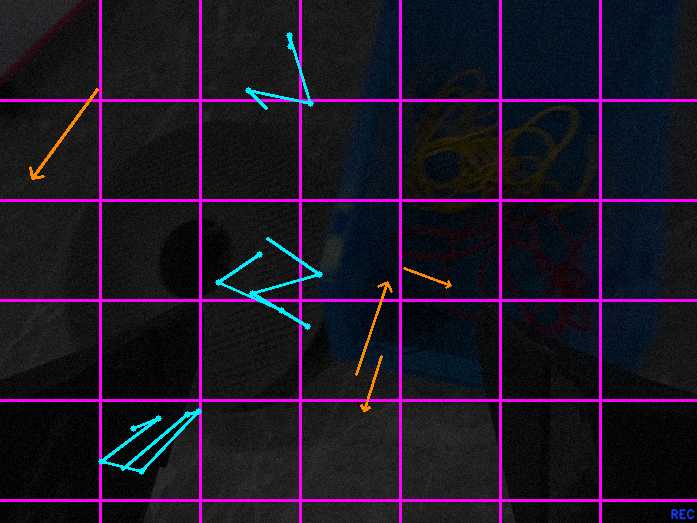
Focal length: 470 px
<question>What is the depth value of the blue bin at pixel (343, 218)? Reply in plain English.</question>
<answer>The blue bin at pixel (343, 218) sits about 0.243m away.</answer>
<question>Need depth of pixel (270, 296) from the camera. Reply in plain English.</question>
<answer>Close to 0.289m.</answer>
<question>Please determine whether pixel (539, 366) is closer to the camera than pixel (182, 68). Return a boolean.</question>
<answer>True</answer>
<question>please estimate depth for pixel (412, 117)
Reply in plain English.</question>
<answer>Close to 0.323m.</answer>
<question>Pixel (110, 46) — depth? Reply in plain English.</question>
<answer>About 0.473m.</answer>
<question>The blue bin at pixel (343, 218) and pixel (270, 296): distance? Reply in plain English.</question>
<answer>I'd say 0.078m.</answer>
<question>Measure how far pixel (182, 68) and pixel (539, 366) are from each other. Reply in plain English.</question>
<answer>About 0.445m apart.</answer>
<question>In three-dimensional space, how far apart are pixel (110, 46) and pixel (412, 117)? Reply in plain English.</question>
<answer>That's roughly 0.340m.</answer>
